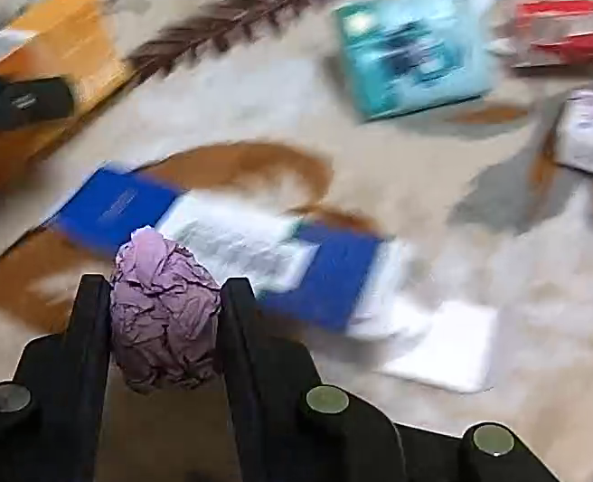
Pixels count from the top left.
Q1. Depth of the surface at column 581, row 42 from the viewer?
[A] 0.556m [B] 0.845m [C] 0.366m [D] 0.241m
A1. D

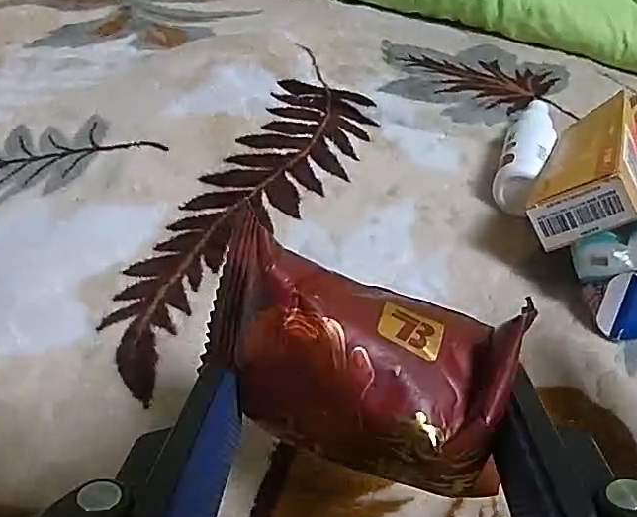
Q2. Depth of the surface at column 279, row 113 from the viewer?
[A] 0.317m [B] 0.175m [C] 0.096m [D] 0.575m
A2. A

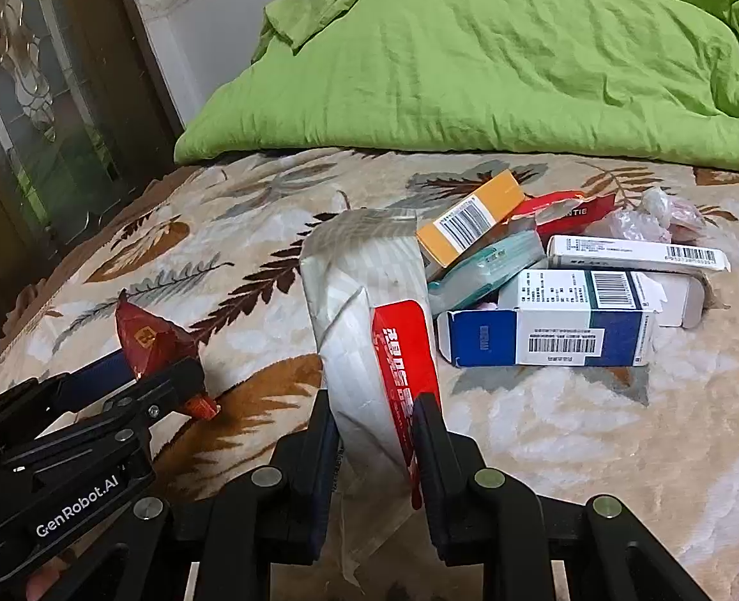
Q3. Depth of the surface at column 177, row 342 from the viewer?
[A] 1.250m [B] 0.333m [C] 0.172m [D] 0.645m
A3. C

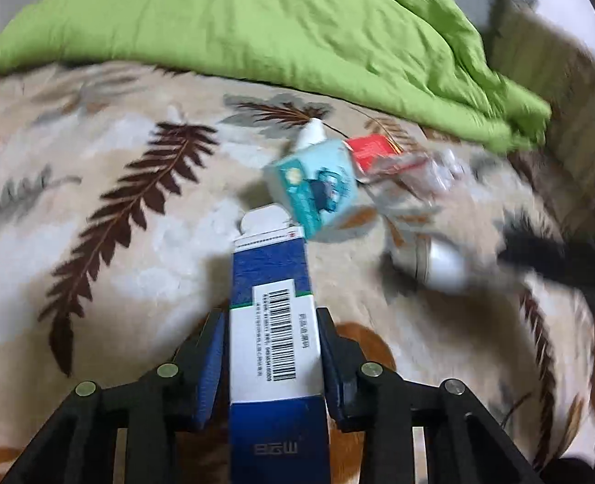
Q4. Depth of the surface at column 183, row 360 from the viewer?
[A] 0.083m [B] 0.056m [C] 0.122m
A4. A

